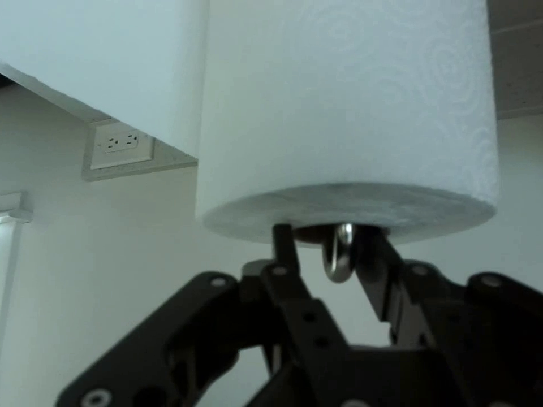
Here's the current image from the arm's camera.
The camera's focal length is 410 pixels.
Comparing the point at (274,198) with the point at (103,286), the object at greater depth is the point at (103,286).
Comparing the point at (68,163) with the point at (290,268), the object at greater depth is the point at (68,163).
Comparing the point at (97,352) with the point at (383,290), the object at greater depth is the point at (97,352).
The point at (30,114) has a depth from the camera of 31.2 in.
